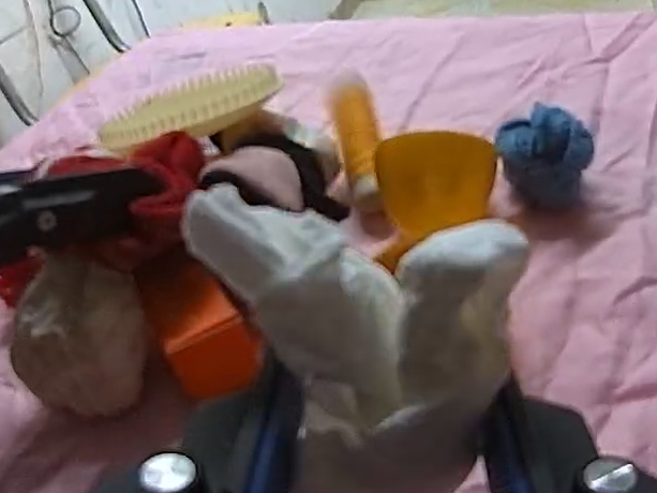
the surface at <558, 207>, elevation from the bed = 0 centimeters
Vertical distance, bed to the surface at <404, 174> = 2 centimeters
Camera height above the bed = 14 centimeters
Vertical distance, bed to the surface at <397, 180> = 2 centimeters
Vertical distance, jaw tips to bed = 4 centimeters
